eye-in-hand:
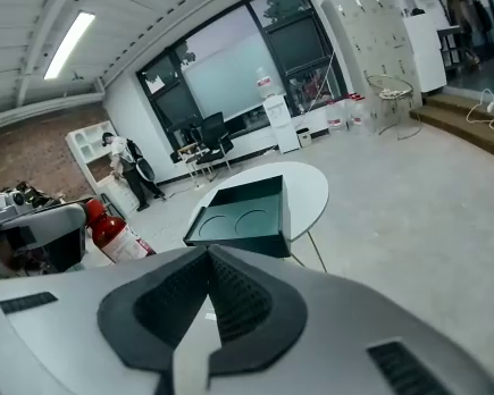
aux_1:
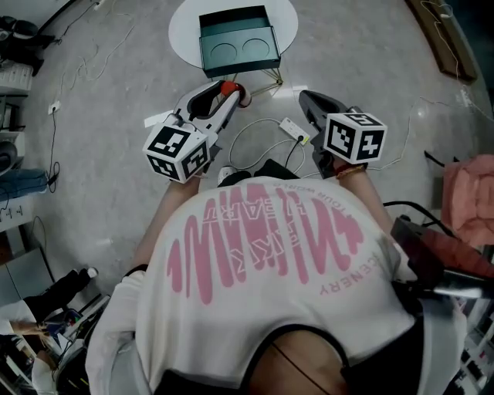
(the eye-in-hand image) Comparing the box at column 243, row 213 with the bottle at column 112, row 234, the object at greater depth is the box.
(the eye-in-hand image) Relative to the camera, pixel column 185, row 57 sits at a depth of 2.38 m.
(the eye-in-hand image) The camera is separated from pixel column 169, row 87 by 2.69 m.
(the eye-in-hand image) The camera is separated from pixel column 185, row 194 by 2.71 m.
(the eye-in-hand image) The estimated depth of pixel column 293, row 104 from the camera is 2.64 m.
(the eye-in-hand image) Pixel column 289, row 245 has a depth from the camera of 0.37 m.
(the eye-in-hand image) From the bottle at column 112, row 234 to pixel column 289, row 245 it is 0.32 m.
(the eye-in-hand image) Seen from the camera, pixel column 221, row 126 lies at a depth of 2.42 m.
